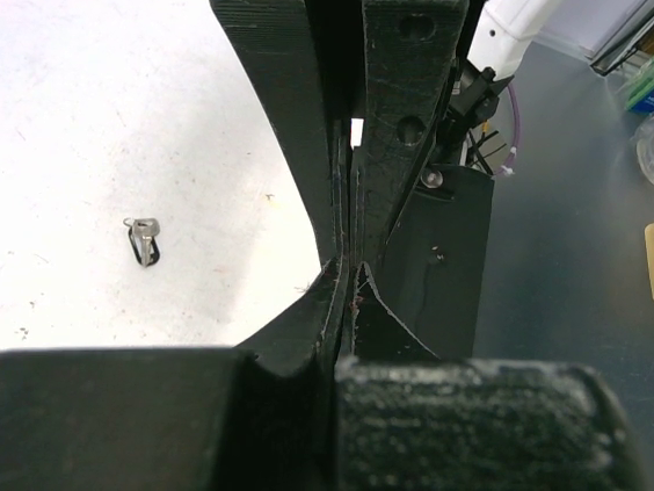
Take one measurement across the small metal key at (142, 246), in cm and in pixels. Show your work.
Real size ≈ 4.9 cm
Edges: (142, 219), (142, 265)
Apparent size = 265 - 219 = 46 px
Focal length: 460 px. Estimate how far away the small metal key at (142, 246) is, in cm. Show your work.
Distance from the camera = focal length * real size / apparent size = 460 * 4.9 / 46 = 49.0 cm
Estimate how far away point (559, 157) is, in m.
0.659
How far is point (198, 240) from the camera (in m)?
0.483
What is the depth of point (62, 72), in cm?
52.9
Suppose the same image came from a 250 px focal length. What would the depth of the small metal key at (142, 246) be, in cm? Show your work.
Distance from the camera = focal length * real size / apparent size = 250 * 4.9 / 46 = 26.6 cm
